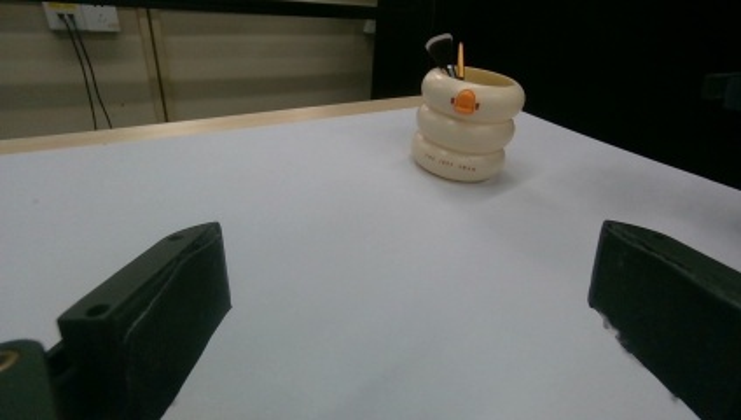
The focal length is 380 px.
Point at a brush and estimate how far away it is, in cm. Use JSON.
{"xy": [439, 46], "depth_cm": 38.2}
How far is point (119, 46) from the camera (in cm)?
121.2
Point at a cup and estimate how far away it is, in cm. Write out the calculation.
Location: (469, 109)
Edge pixels: (419, 113), (513, 134)
Size in the image = sqrt((513 - 419)^2 + (134 - 113)^2) = 96 px
Physical size: about 9.5 cm
Depth = focal length * physical size / size in the image = 380 * 9.5 / 96 = 37.6 cm
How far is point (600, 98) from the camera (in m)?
1.005
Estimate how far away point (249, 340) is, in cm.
20.3
